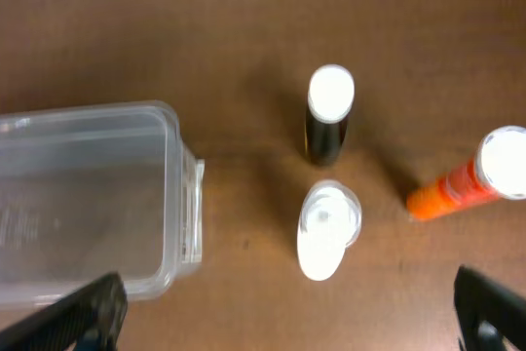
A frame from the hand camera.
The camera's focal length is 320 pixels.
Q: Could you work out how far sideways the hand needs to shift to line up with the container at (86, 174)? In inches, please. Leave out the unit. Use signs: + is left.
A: +7.8
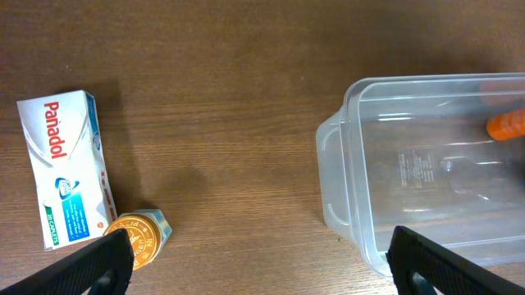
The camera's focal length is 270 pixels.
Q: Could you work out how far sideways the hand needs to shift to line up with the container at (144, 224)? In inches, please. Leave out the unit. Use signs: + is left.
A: +3.3
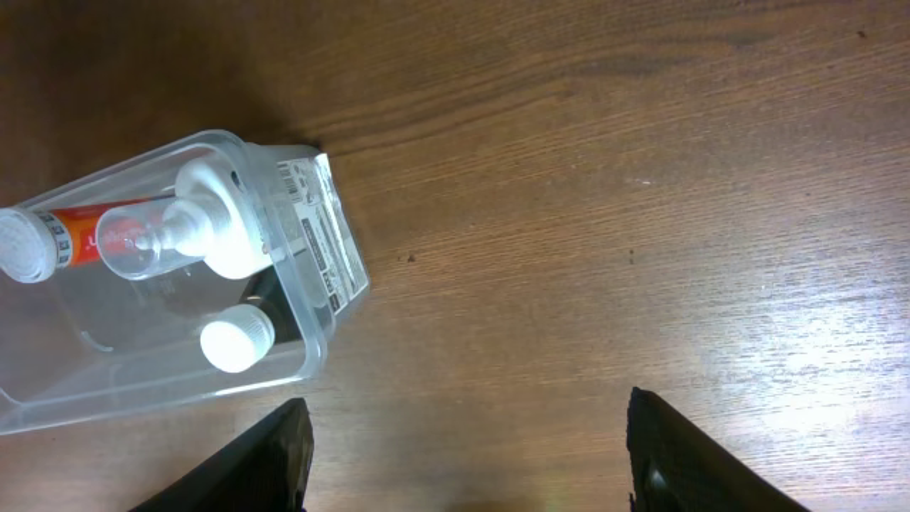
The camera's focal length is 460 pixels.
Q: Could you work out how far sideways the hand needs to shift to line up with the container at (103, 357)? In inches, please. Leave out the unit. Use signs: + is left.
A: +12.4
